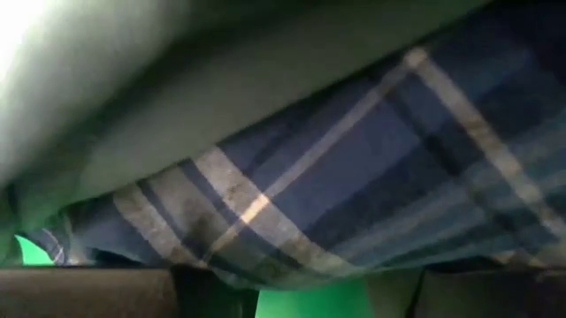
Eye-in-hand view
how far between the point at (466,286) and the point at (108,193)
I need it in centimetres. Return JSON. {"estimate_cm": 7.3}
how far between the point at (110,219) and the point at (131,276)
I need it in centimetres. Return JSON. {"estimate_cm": 3.1}
how far between the point at (228,289) and the point at (511,273)
I need it in centimetres. Return JSON. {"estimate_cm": 4.8}
